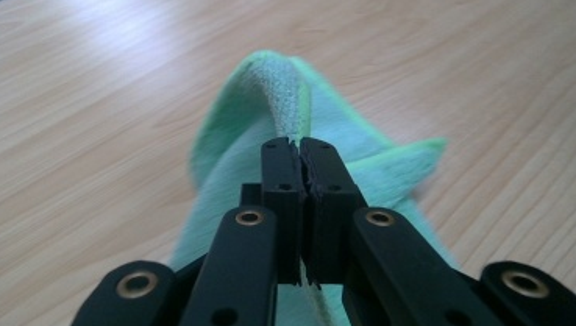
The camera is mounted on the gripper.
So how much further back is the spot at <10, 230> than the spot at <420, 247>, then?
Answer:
11.6 cm
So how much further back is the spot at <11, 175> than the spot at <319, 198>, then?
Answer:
11.7 cm
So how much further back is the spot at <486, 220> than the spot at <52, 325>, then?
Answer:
3.9 cm
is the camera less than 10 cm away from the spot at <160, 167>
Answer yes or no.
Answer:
No
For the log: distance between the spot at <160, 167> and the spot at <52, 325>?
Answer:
9.9 cm
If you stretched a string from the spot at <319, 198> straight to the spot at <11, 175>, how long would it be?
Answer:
21.4 cm
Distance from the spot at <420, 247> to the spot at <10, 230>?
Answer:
21.9 cm
